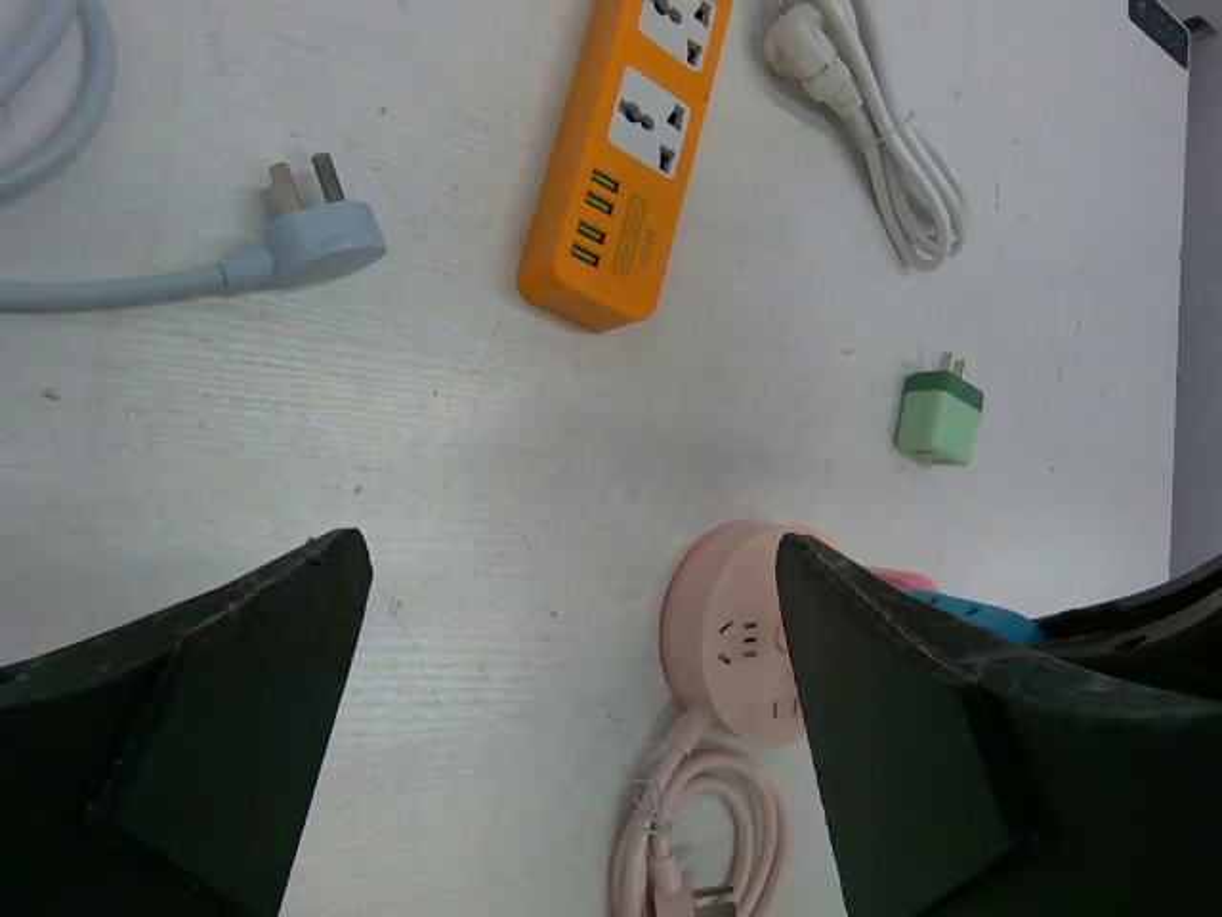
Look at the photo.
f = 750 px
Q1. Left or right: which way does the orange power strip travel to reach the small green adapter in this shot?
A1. right

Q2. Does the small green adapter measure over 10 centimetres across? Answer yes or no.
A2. no

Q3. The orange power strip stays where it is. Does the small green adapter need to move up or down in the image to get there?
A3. up

